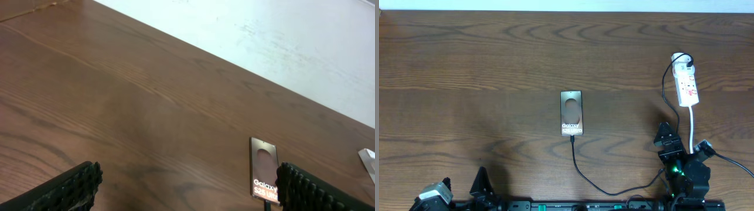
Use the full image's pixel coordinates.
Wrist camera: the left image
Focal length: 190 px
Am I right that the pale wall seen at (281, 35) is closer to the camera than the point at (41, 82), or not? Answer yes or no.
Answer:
No
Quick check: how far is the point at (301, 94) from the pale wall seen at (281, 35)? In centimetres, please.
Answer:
27.7 cm
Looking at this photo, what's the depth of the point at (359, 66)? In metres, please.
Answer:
0.675 m
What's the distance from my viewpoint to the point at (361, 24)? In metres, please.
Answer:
0.601 m
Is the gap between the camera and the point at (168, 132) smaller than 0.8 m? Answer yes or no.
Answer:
Yes
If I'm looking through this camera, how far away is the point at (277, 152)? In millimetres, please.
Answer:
526 mm
